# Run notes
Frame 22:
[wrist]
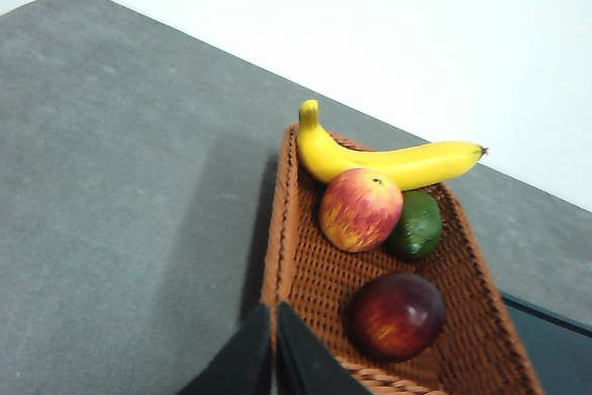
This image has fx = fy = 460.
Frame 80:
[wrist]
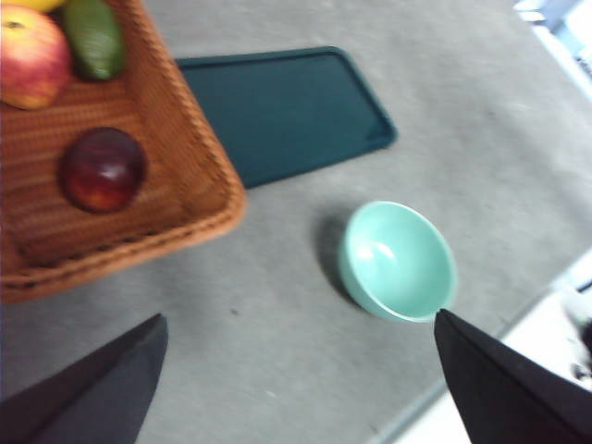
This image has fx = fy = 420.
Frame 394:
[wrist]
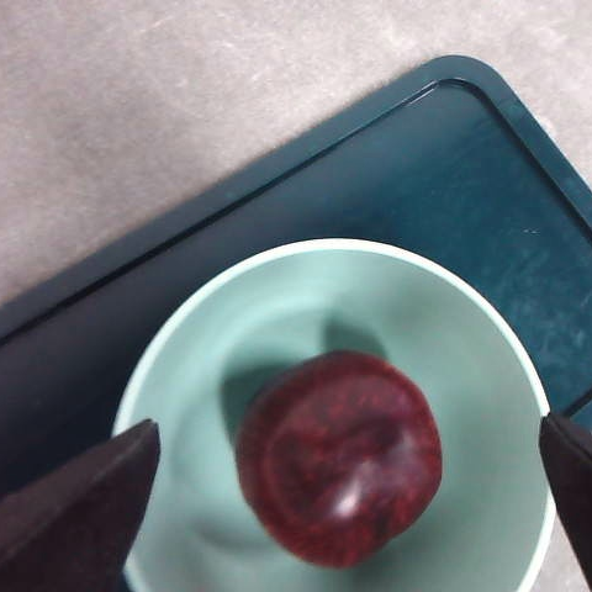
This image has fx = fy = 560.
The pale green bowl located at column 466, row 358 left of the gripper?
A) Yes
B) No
B
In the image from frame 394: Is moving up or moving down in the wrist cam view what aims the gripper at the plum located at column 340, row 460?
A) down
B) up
A
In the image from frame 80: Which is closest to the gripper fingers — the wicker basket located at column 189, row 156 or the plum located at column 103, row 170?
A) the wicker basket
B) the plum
B
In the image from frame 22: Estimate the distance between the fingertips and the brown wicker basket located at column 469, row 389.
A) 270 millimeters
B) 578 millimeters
A
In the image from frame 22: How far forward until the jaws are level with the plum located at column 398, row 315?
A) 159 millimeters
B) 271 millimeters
A
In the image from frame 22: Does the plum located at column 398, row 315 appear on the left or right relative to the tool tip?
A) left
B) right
B
